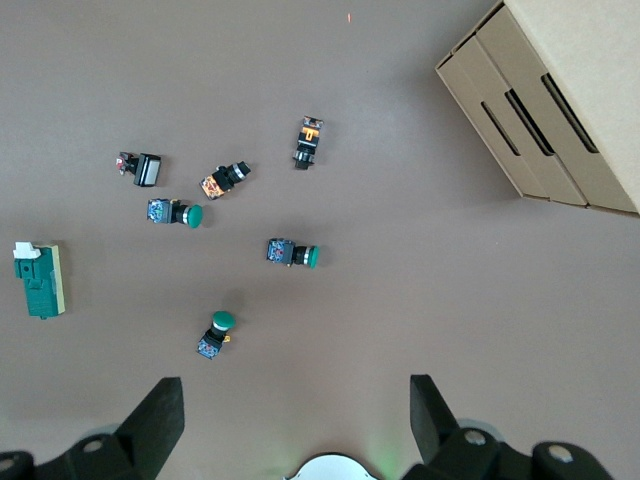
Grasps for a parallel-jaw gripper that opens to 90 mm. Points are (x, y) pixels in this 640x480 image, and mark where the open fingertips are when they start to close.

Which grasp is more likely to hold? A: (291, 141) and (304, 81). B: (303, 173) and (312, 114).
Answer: B

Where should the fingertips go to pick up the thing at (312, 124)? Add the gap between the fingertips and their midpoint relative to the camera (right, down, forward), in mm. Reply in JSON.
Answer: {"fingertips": [[292, 140], [323, 149]], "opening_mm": 49, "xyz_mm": [-22, -149, 596]}

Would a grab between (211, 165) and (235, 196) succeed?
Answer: Yes

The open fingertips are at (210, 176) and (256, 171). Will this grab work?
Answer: No

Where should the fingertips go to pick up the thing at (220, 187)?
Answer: [[217, 162], [238, 192]]

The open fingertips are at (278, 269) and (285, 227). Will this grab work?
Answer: Yes

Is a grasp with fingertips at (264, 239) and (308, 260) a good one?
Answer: No

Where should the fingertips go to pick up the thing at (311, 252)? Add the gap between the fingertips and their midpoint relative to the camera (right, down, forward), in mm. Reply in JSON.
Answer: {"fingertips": [[291, 267], [296, 234]], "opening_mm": 56, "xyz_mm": [-46, 15, 631]}

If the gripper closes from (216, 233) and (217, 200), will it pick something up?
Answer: No

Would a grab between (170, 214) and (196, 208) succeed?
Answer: No

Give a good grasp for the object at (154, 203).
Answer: [[177, 227], [179, 193]]

